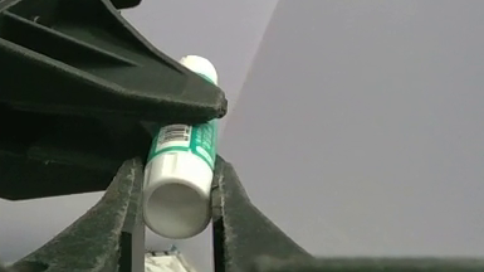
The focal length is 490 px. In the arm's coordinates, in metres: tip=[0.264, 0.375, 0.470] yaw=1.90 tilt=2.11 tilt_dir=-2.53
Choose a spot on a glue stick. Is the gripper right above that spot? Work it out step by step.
Glue stick: pixel (179, 175)
Going straight down, the gripper lands at: (187, 174)
Offset right in the image ≈ -0.006 m
Offset up in the image ≈ -0.029 m
Image right, in the arm's axes = (cos(yaw), sin(yaw)) = (cos(1.90), sin(1.90)) = (-0.323, 0.946)
Image up, in the arm's axes = (-sin(yaw), cos(yaw)) = (-0.946, -0.323)
Move = offset right × image right + offset up × image up = -0.006 × (-0.323, 0.946) + (-0.029) × (-0.946, -0.323) = (0.029, 0.004) m
Target = tip + move = (0.264, 0.375) + (0.029, 0.004) = (0.293, 0.379) m
Length of the move = √(0.029² + 0.004²) = 0.029 m
Lined up (within 0.02 m)? 0.029 ≥ 0.02, so no
